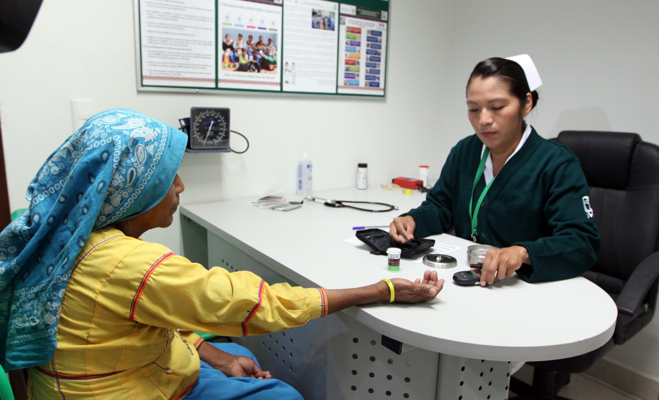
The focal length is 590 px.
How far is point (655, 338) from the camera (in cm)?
223.0
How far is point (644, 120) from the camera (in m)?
2.174
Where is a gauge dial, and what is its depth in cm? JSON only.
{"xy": [209, 128], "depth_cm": 215.5}
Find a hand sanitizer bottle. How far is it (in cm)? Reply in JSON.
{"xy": [304, 176], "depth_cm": 244.3}
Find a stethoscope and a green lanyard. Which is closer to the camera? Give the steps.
Stethoscope: pixel (344, 203), depth ≈ 229.0 cm
Green lanyard: pixel (482, 195), depth ≈ 176.6 cm
Depths: 176.6 < 229.0
Closer to the camera: green lanyard
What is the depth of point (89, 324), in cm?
119.6
